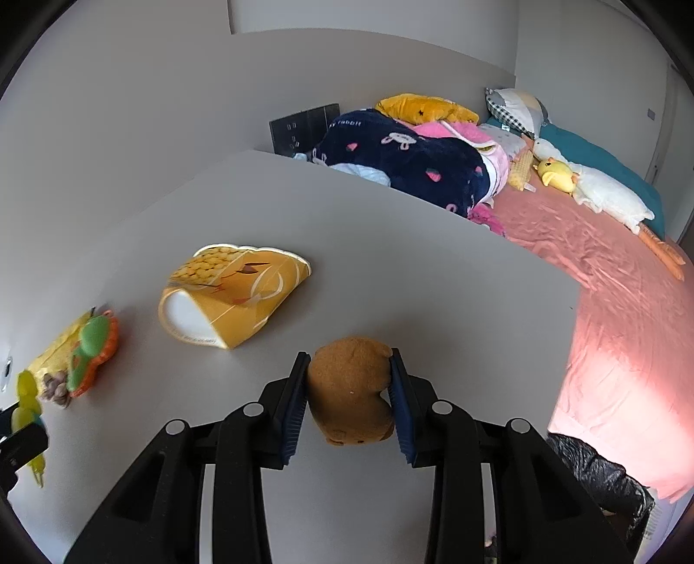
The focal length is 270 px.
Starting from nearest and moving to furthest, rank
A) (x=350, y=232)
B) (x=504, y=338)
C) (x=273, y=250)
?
(x=504, y=338), (x=273, y=250), (x=350, y=232)

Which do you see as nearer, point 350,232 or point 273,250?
point 273,250

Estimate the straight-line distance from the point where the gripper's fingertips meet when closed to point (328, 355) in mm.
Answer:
32

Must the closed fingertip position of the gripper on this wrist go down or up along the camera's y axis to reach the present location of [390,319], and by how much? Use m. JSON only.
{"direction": "up", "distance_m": 0.020}

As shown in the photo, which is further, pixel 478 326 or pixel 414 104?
pixel 414 104

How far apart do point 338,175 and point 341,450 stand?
278mm

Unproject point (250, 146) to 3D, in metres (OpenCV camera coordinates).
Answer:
(-0.167, -0.248, 0.380)

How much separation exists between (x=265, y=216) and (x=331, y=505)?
239mm

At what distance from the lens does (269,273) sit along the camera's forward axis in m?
0.160

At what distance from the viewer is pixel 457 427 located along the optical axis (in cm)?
6.7

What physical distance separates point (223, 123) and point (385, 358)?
1.367 ft

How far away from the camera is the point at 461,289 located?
17.4cm

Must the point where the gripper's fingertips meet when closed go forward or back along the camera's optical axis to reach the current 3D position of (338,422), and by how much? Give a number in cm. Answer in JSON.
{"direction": "back", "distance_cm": 3.4}

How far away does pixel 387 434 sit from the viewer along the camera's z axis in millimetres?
100

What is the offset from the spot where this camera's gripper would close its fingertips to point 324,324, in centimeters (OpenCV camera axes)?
(-1.6, -1.7, 3.3)

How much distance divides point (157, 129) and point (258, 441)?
399mm

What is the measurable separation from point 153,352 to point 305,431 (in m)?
0.125

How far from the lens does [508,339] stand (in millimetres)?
147

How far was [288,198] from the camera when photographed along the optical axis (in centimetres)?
26.0

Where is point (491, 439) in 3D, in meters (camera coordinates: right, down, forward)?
(0.045, 0.046, 0.066)

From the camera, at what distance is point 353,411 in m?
0.094

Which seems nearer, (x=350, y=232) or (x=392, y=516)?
(x=392, y=516)

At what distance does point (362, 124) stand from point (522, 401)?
1.464 ft

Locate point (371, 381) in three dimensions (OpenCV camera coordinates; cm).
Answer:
(0.9, 3.3, 9.5)

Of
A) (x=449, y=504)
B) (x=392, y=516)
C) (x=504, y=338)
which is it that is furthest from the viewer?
(x=504, y=338)

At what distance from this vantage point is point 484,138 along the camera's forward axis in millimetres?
531

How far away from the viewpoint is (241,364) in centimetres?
14.6
